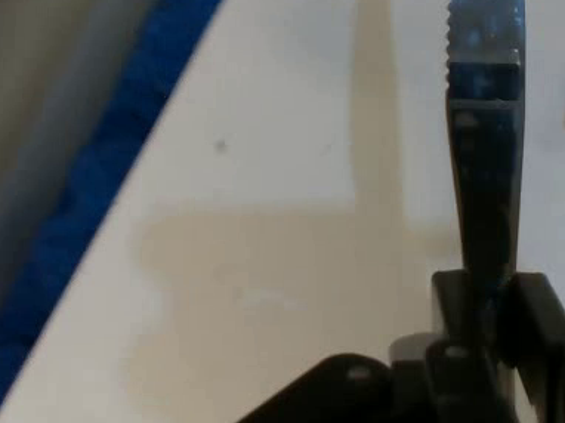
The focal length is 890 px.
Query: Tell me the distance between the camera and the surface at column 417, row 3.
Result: About 12.5 in.
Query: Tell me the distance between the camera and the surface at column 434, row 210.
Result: About 12.4 in.
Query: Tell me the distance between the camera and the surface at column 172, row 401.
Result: About 13.2 in.
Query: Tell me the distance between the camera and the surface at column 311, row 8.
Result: About 12.8 in.
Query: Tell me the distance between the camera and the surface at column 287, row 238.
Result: About 12.9 in.
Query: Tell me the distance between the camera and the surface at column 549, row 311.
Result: About 6.2 in.
